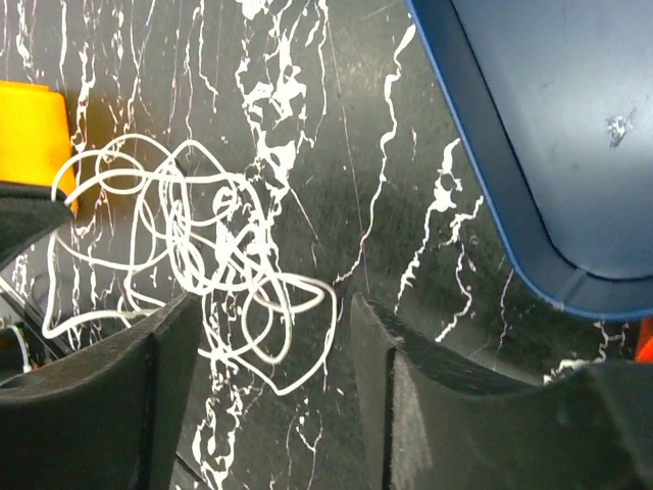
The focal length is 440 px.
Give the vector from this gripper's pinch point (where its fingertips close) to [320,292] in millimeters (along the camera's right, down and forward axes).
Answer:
(15, 5, 79)

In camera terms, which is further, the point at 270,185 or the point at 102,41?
the point at 102,41

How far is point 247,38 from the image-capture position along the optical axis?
23.5 cm

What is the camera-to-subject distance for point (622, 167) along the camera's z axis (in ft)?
0.477

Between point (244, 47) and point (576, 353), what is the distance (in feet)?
0.692

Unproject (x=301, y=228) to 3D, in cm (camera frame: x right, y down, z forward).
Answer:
(-1.3, -0.9, 22.9)

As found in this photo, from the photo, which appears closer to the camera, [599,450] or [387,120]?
[599,450]

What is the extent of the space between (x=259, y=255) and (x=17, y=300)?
426mm

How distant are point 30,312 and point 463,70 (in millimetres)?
536

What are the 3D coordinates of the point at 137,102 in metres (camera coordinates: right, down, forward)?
(-0.134, -0.100, 0.303)

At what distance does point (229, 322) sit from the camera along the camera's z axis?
0.899ft

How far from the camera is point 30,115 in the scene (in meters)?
0.342

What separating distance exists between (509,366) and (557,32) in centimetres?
12.1

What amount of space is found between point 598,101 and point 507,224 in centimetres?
6.3

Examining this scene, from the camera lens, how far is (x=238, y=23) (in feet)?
0.779

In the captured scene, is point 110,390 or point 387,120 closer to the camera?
point 110,390

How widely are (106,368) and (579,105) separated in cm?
15.8

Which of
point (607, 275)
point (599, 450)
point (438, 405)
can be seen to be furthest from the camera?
point (607, 275)

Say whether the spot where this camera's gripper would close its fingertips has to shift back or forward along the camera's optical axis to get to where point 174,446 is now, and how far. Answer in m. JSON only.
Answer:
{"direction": "back", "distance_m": 0.045}

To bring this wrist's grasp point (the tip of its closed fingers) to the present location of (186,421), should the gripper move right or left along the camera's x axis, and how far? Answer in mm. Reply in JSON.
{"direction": "left", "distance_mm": 18}

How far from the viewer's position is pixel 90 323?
0.393 metres

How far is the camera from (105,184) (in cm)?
34.4

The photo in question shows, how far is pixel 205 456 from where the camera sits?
1.013 ft

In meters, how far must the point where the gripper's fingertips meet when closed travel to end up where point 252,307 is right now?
0.116

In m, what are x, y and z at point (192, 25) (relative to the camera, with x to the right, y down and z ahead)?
(-0.081, -0.132, 0.260)

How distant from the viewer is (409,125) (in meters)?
0.188

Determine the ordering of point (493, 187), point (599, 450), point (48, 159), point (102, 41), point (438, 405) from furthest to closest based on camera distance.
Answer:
point (48, 159) → point (102, 41) → point (493, 187) → point (438, 405) → point (599, 450)
